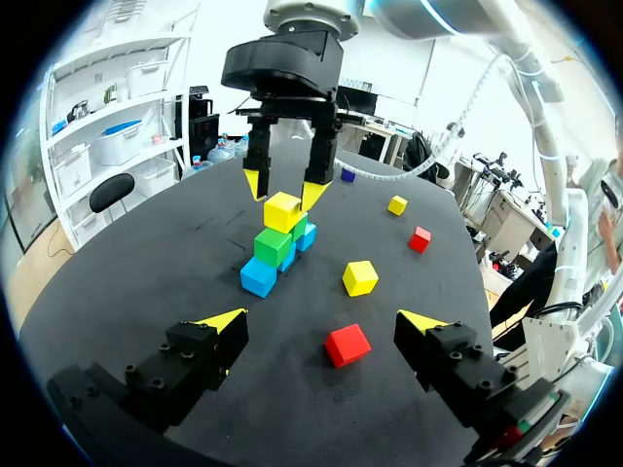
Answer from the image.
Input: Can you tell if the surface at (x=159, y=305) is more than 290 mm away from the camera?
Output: no
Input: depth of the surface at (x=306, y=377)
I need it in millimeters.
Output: 160
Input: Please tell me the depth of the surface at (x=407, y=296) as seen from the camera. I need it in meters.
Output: 0.258
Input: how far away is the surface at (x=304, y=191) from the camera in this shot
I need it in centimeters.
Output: 19.8
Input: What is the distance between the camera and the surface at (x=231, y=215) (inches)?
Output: 12.7
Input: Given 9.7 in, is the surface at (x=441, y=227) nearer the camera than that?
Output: no
